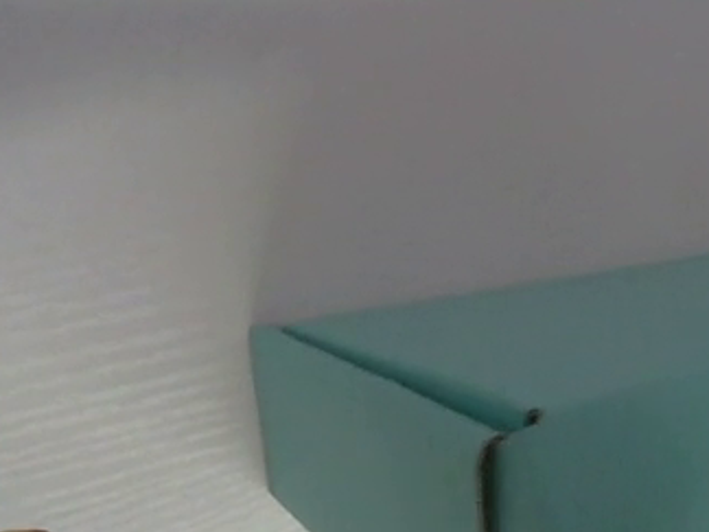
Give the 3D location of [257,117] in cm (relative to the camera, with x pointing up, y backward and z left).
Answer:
(3.2, -19.0, 2.1)

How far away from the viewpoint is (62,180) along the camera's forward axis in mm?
177

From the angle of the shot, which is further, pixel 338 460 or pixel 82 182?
pixel 82 182

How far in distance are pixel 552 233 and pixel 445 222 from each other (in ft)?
0.104

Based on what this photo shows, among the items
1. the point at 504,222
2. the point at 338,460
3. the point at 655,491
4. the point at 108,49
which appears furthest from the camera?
the point at 504,222

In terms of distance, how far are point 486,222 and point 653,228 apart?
2.13 inches

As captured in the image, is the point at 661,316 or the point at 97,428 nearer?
the point at 661,316

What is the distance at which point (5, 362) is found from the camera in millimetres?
175

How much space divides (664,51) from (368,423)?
151 millimetres

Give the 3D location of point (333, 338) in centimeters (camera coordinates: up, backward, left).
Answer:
(-1.3, -16.3, 0.4)

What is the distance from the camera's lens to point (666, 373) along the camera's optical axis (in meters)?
0.111

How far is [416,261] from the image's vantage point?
20.7cm

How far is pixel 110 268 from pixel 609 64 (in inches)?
5.36

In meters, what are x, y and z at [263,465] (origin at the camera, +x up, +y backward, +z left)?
(-0.044, -0.196, 0.020)

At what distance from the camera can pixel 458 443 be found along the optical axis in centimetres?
11.0

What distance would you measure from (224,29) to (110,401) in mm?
81

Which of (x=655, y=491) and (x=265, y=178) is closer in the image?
(x=655, y=491)

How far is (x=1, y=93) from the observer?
171 millimetres

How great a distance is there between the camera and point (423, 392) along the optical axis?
12.5cm

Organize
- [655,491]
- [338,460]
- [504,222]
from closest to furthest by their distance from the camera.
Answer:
[655,491]
[338,460]
[504,222]

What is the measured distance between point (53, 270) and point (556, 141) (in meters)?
0.124

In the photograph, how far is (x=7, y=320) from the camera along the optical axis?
17.5 cm

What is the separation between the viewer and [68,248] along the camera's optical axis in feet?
0.584
